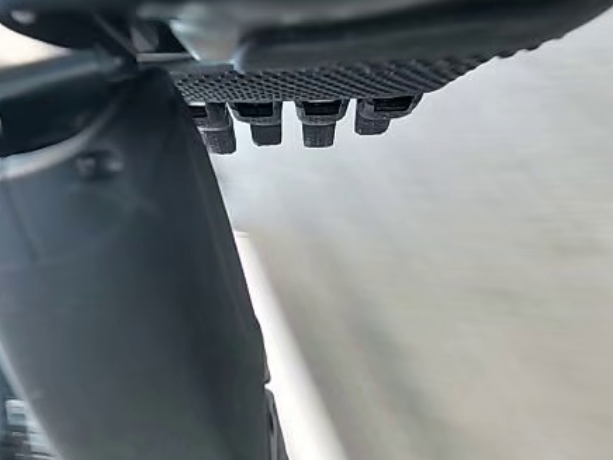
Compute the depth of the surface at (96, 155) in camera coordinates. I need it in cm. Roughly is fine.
5 centimetres.

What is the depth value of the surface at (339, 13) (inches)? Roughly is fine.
Roughly 2 inches from the viewpoint.

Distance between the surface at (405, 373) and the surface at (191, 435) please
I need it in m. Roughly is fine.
The distance is about 0.66 metres.

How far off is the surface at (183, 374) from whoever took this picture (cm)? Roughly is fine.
I'd say 6 centimetres.

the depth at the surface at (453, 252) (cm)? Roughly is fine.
64 centimetres.

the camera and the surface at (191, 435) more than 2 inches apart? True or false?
true

